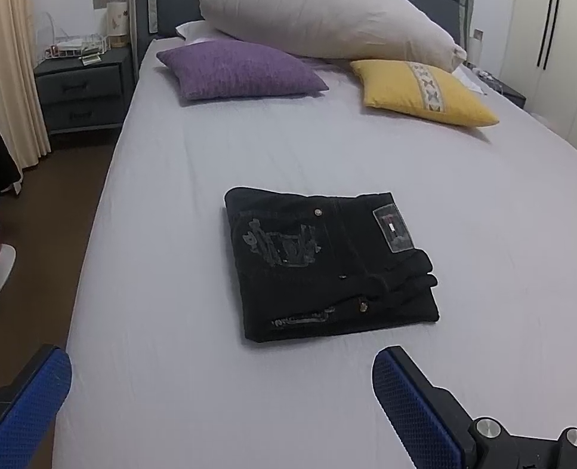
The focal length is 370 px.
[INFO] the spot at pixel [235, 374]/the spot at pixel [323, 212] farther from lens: the spot at pixel [323, 212]
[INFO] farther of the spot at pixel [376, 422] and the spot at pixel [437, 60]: the spot at pixel [437, 60]
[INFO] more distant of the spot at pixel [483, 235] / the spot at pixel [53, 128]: the spot at pixel [53, 128]
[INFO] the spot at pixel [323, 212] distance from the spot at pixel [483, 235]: 31.3 cm
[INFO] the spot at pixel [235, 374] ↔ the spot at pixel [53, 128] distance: 173.7 cm
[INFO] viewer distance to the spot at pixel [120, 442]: 25.3 cm
